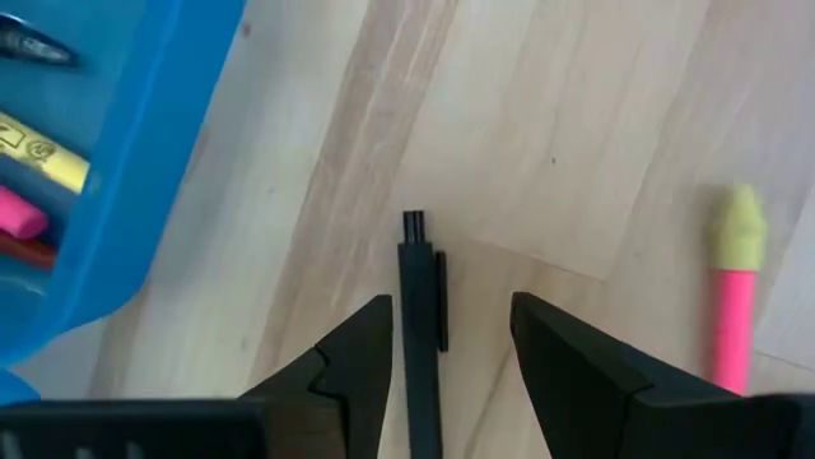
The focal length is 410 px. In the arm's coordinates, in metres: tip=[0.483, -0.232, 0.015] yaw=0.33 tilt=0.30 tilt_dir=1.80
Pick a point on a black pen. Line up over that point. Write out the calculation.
Black pen: pixel (418, 318)
Spot straight below the gripper: (445, 299)
Gap right in the image: about -0.008 m
Gap up in the image: about -0.005 m
Image right, in the arm's axes = (cos(yaw), sin(yaw)) = (cos(0.33), sin(0.33)) = (0.946, 0.324)
Image up, in the arm's axes = (-sin(yaw), cos(yaw)) = (-0.324, 0.946)
Move = gap right * image right + gap up * image up = -0.008 * (0.946, 0.324) + (-0.005) * (-0.324, 0.946) = (-0.006, -0.007) m
Target = tip + move = (0.483, -0.232) + (-0.006, -0.007) = (0.477, -0.239) m
Distance to move = sqrt((-0.006)^2 + (-0.007)^2) = 0.009 m
Already lined up (within 0.02 m)? 0.009 < 0.02, so yes
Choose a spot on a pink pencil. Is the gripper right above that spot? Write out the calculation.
Pink pencil: pixel (732, 300)
Spot straight below the gripper: (445, 299)
Gap right in the image: about 0.081 m
Gap up in the image: about 0.001 m
Image right, in the arm's axes = (cos(yaw), sin(yaw)) = (cos(0.33), sin(0.33)) = (0.946, 0.324)
Image up, in the arm's axes = (-sin(yaw), cos(yaw)) = (-0.324, 0.946)
Move = gap right * image right + gap up * image up = 0.081 * (0.946, 0.324) + 0.001 * (-0.324, 0.946) = (0.076, 0.027) m
Target = tip + move = (0.483, -0.232) + (0.076, 0.027) = (0.559, -0.205) m
Distance to move = sqrt(0.076^2 + 0.027^2) = 0.081 m
Lined up (within 0.02 m)? 0.081 >= 0.02, so no
